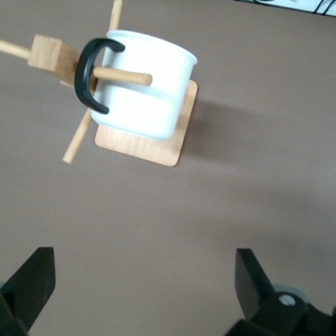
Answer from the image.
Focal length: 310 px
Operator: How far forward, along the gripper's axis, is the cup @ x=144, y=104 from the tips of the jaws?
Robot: 12.3 centimetres
